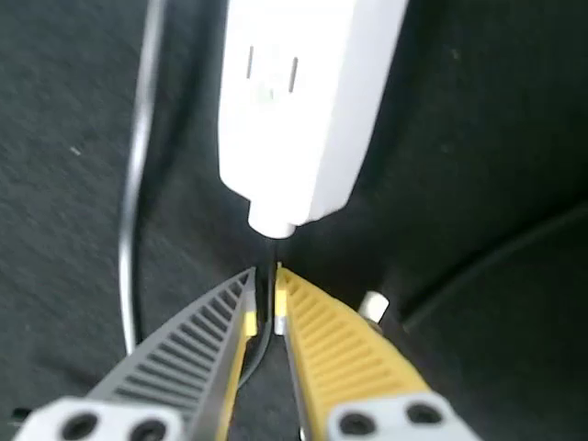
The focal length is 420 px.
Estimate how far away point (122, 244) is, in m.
0.111
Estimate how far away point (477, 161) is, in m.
0.097
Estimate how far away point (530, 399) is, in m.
0.120
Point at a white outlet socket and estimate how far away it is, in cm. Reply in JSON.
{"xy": [303, 102], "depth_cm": 8.0}
